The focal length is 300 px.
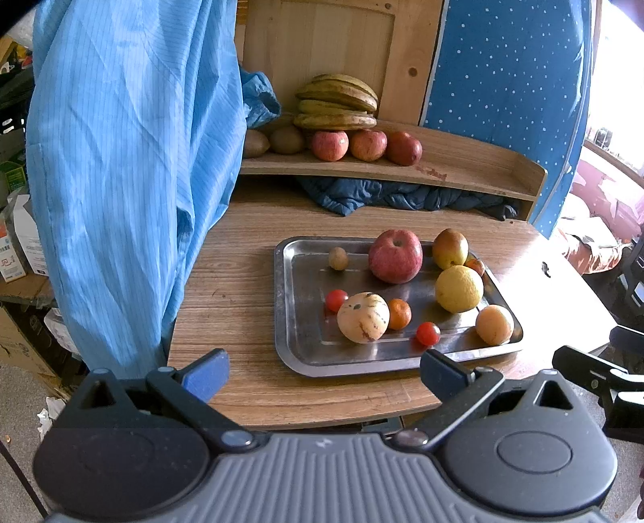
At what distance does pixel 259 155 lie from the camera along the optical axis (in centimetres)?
45.2

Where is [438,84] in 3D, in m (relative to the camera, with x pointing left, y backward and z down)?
(-0.226, -0.468, -0.385)

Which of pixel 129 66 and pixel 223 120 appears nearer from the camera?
pixel 129 66

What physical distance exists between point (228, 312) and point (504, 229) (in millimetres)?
543

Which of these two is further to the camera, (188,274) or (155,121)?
(188,274)

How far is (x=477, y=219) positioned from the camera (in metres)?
0.541

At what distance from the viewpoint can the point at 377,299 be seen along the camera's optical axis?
27.4 cm

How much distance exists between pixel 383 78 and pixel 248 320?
1.592 ft

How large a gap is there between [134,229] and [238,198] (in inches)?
10.90

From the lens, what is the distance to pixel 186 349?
0.841 feet

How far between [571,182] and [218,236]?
33.84 inches

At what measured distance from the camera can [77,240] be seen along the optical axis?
0.192m

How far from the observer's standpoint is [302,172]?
448 millimetres

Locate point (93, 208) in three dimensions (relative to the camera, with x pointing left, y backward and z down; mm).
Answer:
(200, -197, -61)

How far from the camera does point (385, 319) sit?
27.0 cm

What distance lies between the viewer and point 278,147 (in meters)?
0.463

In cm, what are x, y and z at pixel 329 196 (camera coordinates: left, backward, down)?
(-0.8, -47.4, -13.4)

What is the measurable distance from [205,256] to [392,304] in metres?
0.235

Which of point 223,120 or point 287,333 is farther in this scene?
point 223,120

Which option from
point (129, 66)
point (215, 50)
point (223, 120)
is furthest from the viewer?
point (223, 120)

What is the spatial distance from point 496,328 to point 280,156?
41.3 cm

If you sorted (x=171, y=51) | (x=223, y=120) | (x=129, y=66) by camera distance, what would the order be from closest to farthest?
(x=129, y=66) < (x=171, y=51) < (x=223, y=120)

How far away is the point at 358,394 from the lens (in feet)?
0.814
